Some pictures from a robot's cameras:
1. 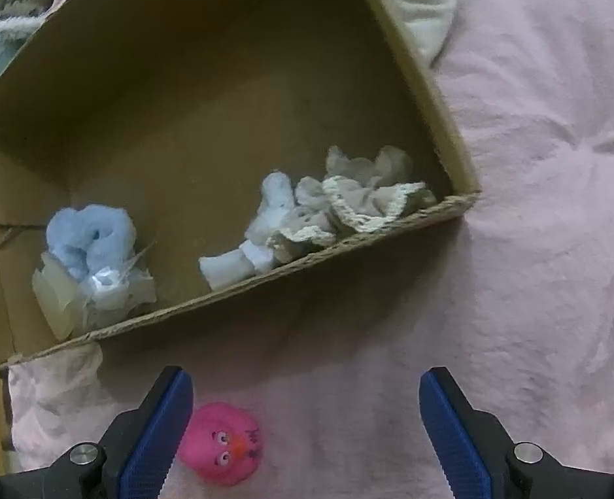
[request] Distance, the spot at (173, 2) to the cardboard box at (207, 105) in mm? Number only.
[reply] 74
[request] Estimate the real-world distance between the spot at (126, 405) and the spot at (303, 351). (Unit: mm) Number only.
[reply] 134
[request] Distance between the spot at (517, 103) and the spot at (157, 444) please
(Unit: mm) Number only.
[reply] 226
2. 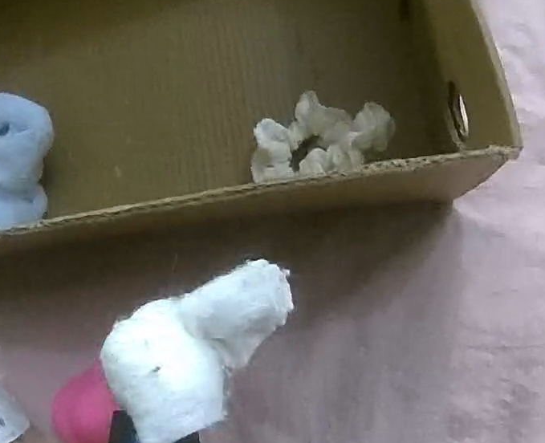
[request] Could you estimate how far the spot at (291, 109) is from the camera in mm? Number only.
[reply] 233
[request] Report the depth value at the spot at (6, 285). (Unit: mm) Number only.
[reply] 230
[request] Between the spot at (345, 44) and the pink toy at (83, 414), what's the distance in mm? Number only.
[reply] 204
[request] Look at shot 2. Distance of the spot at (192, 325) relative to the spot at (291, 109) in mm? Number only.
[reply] 148
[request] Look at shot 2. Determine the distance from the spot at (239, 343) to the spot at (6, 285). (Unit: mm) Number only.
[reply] 178
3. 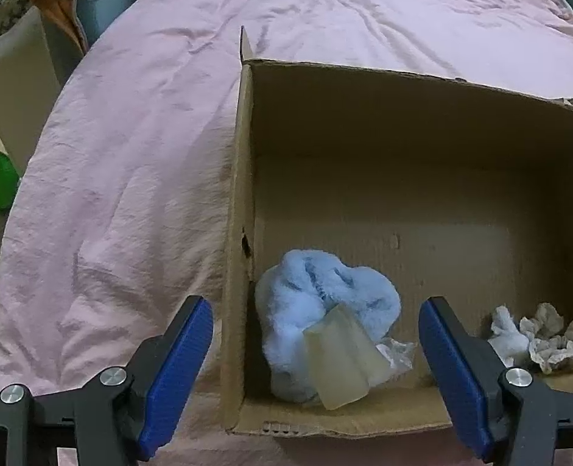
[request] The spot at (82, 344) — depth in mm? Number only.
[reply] 245
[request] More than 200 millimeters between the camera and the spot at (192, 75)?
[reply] yes
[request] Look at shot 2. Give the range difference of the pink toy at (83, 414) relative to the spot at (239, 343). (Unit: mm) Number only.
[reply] 50
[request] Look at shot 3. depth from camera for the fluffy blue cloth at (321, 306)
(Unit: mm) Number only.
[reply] 204
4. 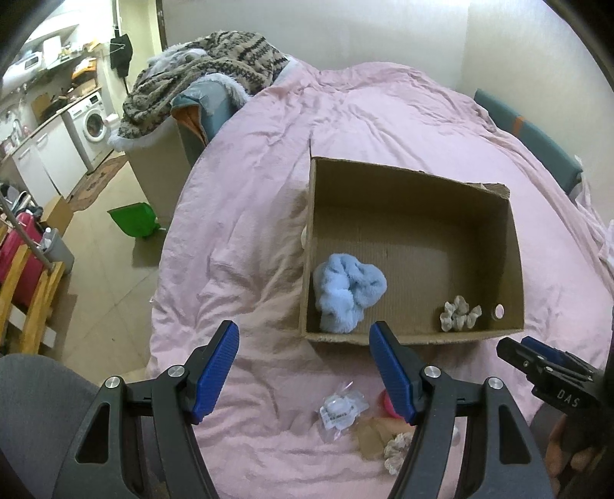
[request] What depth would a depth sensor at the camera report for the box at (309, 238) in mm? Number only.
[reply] 213
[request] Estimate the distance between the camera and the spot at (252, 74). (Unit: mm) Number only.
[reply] 529
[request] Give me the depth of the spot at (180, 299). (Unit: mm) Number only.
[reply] 309
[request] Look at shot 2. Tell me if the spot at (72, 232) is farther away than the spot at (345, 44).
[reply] no
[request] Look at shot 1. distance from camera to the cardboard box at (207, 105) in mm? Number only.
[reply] 248
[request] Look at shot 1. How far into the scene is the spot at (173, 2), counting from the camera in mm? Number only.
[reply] 202
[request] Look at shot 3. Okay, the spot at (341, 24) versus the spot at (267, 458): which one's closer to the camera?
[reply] spot at (267, 458)
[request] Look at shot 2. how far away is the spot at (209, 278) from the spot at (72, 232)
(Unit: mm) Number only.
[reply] 69
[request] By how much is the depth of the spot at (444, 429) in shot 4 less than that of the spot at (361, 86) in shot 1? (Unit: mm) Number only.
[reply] 168
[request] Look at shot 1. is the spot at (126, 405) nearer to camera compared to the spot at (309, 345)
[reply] no
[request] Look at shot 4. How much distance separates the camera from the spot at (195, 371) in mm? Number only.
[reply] 73
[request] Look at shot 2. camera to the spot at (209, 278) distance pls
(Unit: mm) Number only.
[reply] 213
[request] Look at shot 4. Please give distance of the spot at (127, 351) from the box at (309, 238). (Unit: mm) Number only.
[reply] 946
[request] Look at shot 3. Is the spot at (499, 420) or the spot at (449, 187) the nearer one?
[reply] spot at (499, 420)
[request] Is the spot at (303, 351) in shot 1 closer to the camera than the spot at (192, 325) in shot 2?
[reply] no
